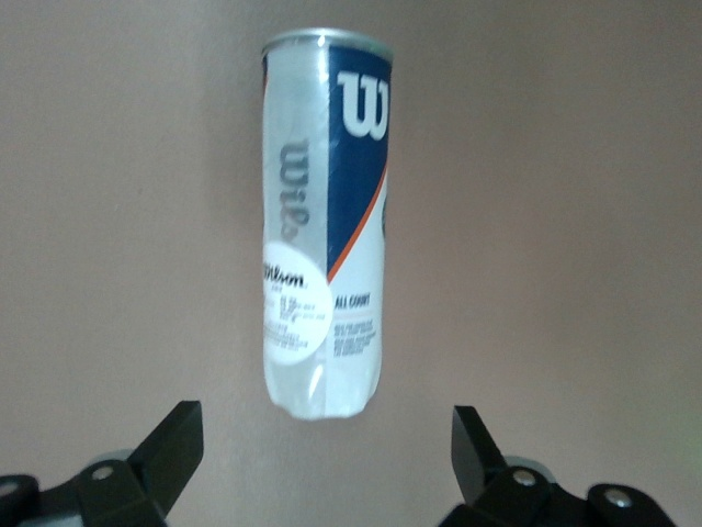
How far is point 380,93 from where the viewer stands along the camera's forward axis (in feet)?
0.755

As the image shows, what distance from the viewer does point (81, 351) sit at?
289 millimetres

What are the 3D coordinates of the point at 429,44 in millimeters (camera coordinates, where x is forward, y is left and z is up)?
(293, -52, 155)

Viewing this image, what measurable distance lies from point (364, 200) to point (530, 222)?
160mm

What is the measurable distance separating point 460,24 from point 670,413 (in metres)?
0.372

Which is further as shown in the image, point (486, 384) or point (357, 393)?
point (486, 384)

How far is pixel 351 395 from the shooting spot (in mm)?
251

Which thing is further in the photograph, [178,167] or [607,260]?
[607,260]

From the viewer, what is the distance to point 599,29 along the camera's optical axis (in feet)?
1.018

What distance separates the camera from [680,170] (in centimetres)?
33.9

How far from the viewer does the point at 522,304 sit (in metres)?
0.335

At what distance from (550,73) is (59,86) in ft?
1.089

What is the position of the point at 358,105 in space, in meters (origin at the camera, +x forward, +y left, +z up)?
(0.222, -0.002, 0.085)

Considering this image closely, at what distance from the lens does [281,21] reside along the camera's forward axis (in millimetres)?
277

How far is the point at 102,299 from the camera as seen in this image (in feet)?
0.938

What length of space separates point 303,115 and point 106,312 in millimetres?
192

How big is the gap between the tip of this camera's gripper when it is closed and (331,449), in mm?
183

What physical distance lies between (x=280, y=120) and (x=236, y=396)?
0.199 m

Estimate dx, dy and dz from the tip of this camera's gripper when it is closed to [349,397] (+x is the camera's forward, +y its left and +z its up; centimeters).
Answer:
(8.6, -0.7, -1.4)

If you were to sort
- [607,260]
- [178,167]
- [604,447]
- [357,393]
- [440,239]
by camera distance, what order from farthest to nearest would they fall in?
1. [604,447]
2. [607,260]
3. [440,239]
4. [178,167]
5. [357,393]

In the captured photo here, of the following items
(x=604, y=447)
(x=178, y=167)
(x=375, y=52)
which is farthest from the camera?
(x=604, y=447)

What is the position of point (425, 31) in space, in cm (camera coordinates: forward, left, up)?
(29.1, -4.9, 16.3)

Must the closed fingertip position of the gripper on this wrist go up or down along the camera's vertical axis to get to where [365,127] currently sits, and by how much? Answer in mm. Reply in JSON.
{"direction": "up", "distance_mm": 137}

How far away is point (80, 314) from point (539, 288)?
1.101 feet

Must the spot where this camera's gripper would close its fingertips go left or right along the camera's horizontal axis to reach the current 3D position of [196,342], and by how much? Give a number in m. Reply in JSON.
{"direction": "left", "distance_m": 0.101}

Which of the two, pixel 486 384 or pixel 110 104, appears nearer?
pixel 110 104

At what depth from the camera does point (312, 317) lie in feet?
0.772
